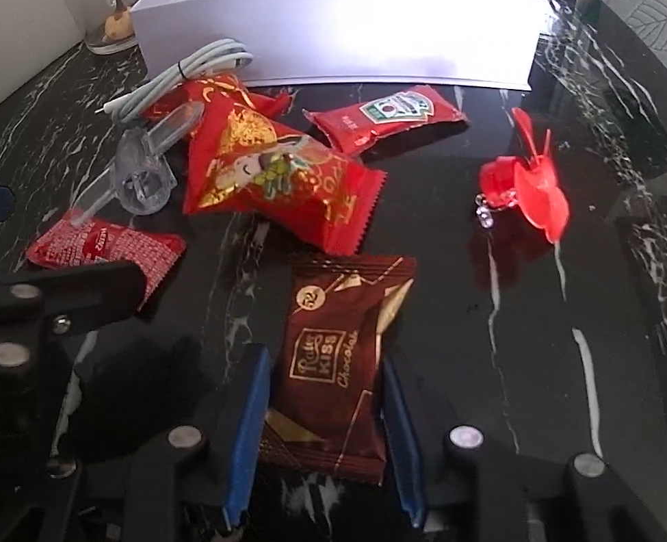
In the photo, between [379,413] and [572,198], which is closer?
[379,413]

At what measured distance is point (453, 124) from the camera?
0.197 meters

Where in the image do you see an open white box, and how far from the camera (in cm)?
[338, 33], 19.3 cm

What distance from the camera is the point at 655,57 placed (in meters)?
0.255

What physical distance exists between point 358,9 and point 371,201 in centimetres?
10.3

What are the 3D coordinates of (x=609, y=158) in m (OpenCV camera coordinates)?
(0.149, -0.058, 0.184)

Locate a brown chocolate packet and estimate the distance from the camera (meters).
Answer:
[338,369], 0.111 meters

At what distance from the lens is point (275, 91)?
21.7 centimetres

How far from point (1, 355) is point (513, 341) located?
0.148 m

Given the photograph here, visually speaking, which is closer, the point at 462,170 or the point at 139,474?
the point at 139,474

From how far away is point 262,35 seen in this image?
19.4 cm

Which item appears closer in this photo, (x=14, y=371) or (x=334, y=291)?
(x=14, y=371)

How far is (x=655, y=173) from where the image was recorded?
178 millimetres

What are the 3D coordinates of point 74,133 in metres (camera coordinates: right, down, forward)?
(-0.161, -0.083, 0.215)

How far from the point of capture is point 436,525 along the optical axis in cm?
6.4

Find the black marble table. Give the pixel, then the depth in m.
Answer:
(530, 355), 0.134 m

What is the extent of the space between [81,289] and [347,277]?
7.8cm

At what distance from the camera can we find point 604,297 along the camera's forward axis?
0.143 m

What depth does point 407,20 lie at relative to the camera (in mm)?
184

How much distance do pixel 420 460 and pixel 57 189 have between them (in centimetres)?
21.7
